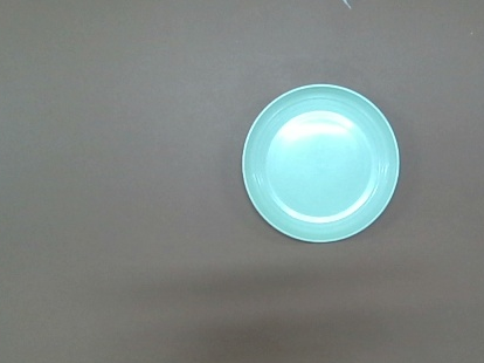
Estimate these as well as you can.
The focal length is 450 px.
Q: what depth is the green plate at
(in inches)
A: ~23.1 inches.
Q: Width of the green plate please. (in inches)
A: ~7.8 inches.
